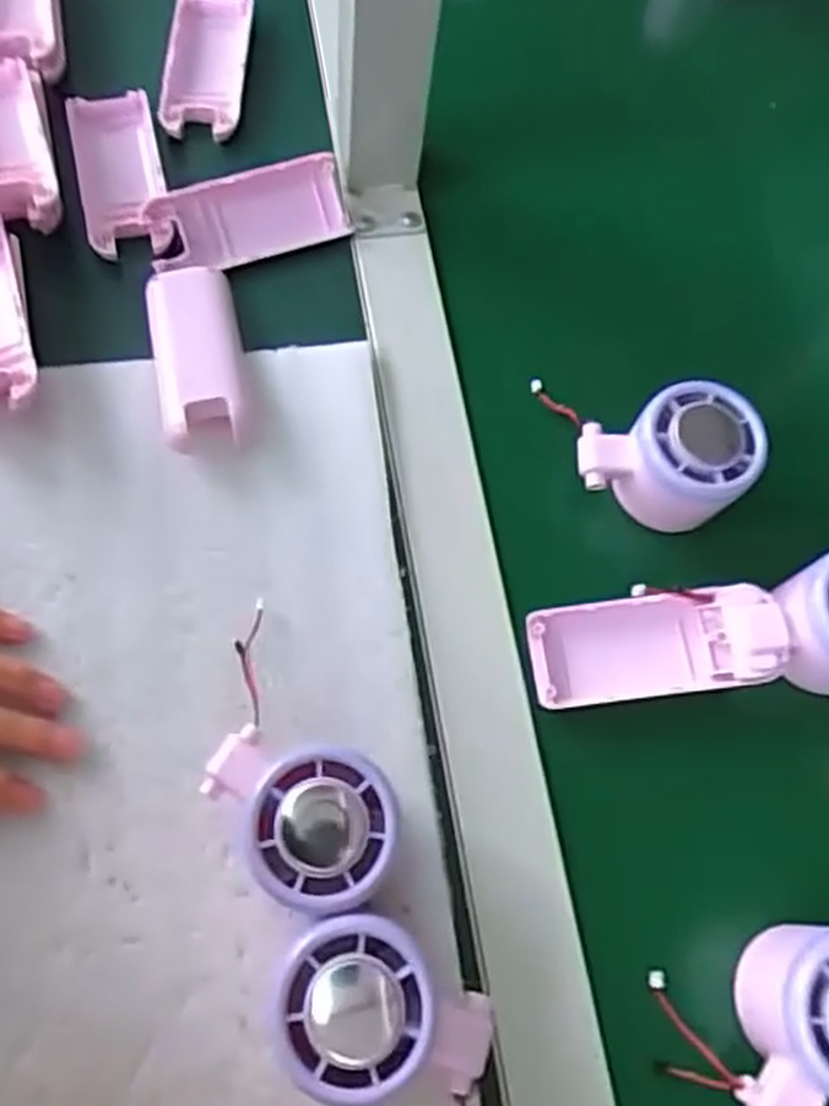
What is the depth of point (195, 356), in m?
0.42
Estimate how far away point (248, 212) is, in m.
0.46
